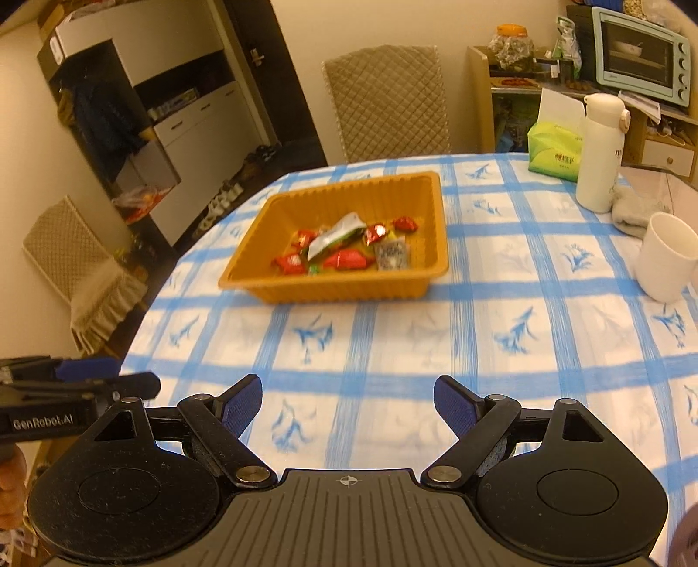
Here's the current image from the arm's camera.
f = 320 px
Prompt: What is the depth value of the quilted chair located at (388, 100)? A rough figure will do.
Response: Maybe 1.04 m.

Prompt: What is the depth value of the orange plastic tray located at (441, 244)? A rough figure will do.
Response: Maybe 0.33 m.

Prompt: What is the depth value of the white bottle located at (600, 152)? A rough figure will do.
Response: Maybe 0.32 m.

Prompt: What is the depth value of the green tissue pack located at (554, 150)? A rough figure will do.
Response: Maybe 0.44 m.

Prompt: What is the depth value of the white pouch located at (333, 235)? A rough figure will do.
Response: Maybe 0.46 m.

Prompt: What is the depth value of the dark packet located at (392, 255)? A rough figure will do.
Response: Maybe 0.40 m.

